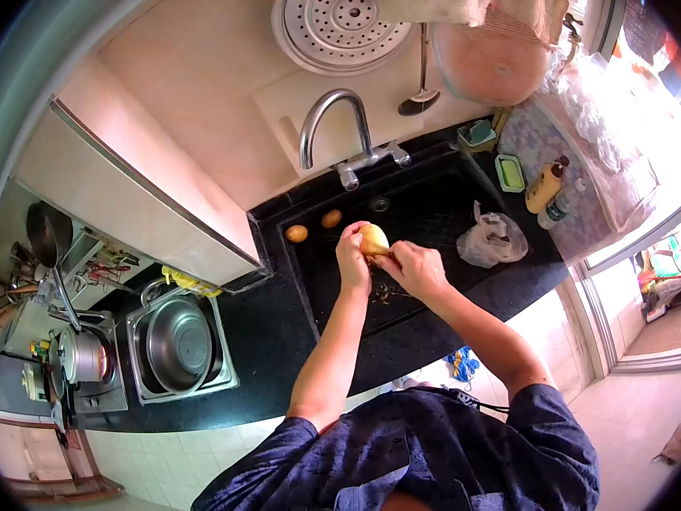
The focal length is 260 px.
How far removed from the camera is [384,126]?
0.575 metres

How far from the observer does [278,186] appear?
694 mm

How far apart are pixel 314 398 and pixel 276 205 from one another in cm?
56.5

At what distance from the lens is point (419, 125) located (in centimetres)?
61.0

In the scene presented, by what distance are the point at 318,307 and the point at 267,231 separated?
28.2cm

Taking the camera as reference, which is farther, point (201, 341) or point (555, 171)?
point (201, 341)

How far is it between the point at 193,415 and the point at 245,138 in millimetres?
825

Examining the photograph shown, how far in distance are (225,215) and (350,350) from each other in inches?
15.95

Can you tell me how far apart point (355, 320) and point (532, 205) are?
2.088 ft

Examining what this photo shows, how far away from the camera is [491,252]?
23.97 inches

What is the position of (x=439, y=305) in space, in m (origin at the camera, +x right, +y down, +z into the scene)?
(0.165, 0.084, 0.411)

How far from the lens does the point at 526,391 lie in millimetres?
257

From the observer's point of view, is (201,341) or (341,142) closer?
(341,142)

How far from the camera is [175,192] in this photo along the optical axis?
371 millimetres

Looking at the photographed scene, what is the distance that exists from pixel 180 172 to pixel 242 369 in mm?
547

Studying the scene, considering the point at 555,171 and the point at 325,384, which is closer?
the point at 325,384

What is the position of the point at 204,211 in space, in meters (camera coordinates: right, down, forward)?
(-0.271, -0.088, 0.469)

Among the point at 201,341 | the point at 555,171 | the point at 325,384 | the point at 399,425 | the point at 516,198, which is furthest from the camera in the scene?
the point at 201,341

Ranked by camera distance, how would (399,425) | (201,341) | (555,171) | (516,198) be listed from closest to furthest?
1. (399,425)
2. (555,171)
3. (516,198)
4. (201,341)

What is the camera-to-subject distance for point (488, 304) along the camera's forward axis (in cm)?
59.8

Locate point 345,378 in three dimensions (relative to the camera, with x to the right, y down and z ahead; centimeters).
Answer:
(0.9, 20.8, 40.7)

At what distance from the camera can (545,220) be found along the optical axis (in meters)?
0.593

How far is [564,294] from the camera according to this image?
42.88 inches
